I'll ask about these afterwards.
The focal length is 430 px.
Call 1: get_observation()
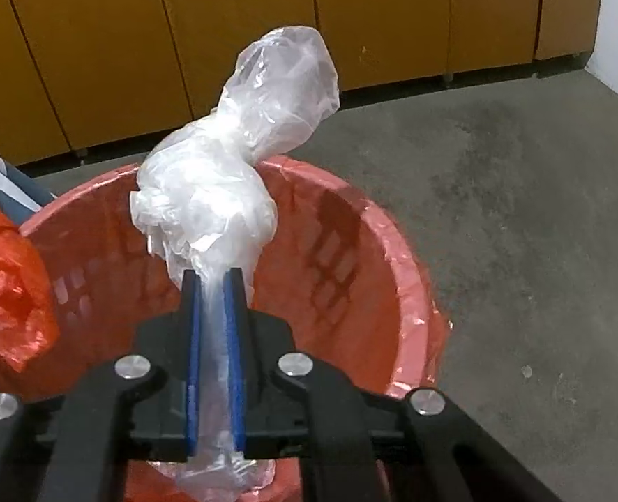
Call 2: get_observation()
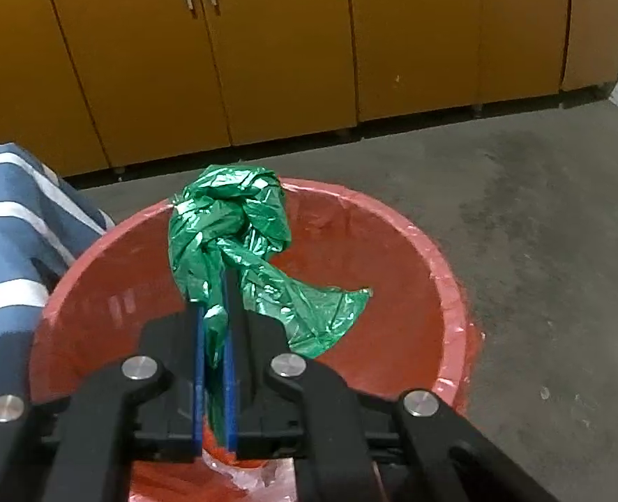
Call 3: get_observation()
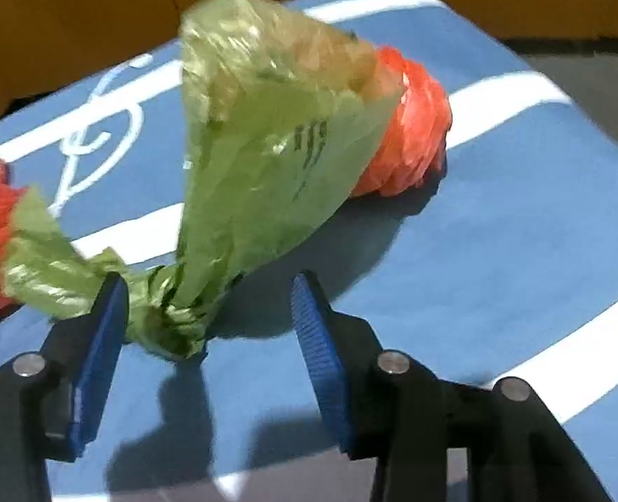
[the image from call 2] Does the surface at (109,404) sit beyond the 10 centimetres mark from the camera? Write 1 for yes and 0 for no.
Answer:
0
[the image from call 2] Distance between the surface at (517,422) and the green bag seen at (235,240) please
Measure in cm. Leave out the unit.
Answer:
73.6
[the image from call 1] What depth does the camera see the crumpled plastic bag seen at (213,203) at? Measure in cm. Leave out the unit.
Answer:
13.1
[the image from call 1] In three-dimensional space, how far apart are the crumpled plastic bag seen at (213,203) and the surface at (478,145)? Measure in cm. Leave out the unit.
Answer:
111.9
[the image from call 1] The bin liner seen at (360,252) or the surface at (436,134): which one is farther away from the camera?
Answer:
surface at (436,134)
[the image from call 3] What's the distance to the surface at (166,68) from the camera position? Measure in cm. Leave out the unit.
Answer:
27.7
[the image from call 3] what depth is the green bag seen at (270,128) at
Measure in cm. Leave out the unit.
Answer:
9.3
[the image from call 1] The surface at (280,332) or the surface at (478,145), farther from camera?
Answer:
surface at (478,145)
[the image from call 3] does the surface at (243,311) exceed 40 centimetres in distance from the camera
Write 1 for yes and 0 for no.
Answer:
0
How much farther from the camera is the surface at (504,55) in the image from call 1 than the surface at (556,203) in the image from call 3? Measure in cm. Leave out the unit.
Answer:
105.3
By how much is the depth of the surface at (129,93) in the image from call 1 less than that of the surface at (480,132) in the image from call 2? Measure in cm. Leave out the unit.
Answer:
25.6
